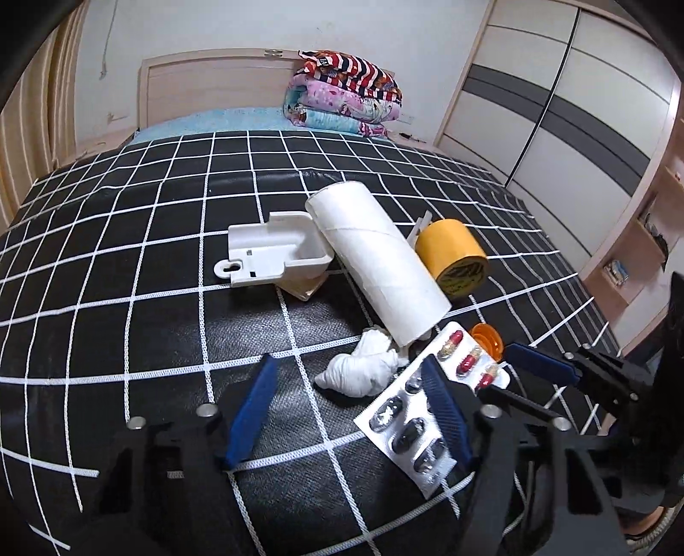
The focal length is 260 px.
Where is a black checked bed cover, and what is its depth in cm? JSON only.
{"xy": [128, 265], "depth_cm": 13.2}
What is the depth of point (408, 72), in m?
1.45
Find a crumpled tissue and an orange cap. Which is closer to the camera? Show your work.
Crumpled tissue: at (364, 372), depth ≈ 11.3 cm
Orange cap: at (487, 338), depth ≈ 16.3 cm
Compare the depths: 11.3 < 16.3
Answer: crumpled tissue
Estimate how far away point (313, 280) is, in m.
0.15
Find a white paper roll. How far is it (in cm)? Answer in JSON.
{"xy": [376, 265], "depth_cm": 13.5}
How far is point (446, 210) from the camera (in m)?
0.29
